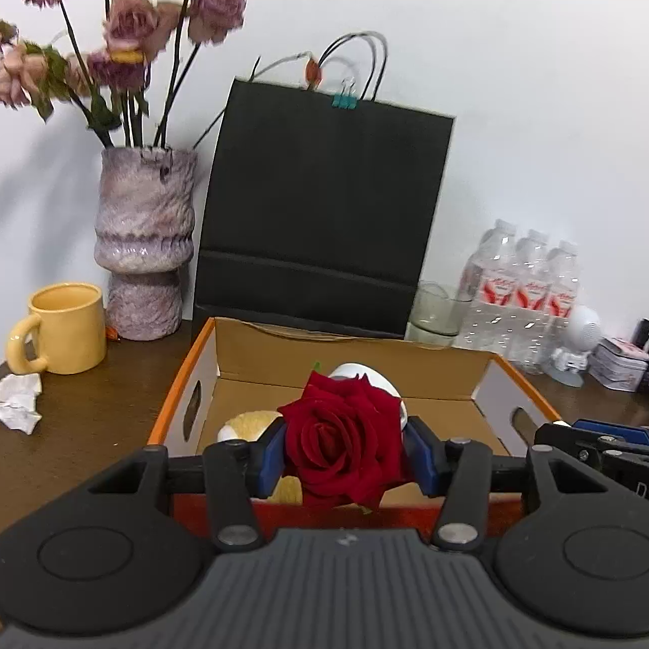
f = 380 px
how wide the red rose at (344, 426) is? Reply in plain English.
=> A gripper closing on the red rose at (344, 426) needs an opening of about 0.039 metres.
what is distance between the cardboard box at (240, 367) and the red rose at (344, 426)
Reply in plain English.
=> The red rose at (344, 426) lies at a distance from the cardboard box at (240, 367) of about 0.298 metres.
